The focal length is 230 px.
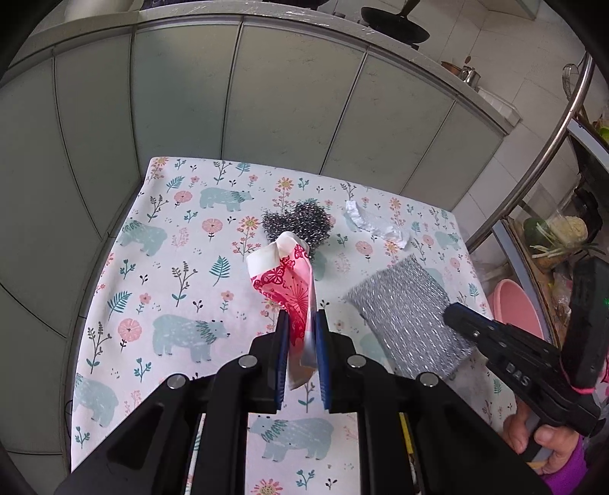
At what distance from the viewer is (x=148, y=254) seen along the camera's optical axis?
7.59 inches

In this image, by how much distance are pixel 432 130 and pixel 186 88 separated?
0.913 m

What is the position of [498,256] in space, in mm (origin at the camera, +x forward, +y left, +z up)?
(785, -878, 8)

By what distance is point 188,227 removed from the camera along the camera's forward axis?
8.84 inches

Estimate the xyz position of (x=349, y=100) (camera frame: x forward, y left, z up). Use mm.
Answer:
(654, -157, 533)

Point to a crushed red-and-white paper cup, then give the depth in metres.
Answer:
(284, 274), 0.129 metres

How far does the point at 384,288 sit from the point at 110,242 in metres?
0.886

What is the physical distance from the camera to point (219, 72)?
533 mm

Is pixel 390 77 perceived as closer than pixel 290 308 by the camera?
No

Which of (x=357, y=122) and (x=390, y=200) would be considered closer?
(x=390, y=200)

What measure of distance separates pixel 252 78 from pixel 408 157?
675 mm

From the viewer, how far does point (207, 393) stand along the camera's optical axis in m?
0.065

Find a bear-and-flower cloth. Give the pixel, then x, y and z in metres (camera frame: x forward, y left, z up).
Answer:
(171,267), at (0.194, 0.122, -0.008)

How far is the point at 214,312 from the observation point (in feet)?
0.603

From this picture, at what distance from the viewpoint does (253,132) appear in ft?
2.420

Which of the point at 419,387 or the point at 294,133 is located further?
the point at 294,133

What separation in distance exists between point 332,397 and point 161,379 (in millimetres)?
146

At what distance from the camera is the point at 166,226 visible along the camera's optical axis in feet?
0.712

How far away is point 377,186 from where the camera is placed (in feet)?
3.195
